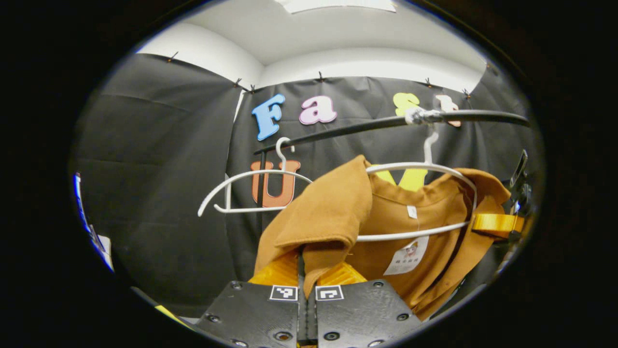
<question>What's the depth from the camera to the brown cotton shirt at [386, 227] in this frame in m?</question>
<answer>0.158 m</answer>
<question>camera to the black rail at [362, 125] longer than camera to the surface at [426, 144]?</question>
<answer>Yes</answer>
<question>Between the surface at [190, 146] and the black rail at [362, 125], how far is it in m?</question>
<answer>0.826 m</answer>
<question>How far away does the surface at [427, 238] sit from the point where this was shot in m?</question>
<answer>0.148 m</answer>
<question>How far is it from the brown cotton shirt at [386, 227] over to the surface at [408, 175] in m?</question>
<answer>0.571 m</answer>
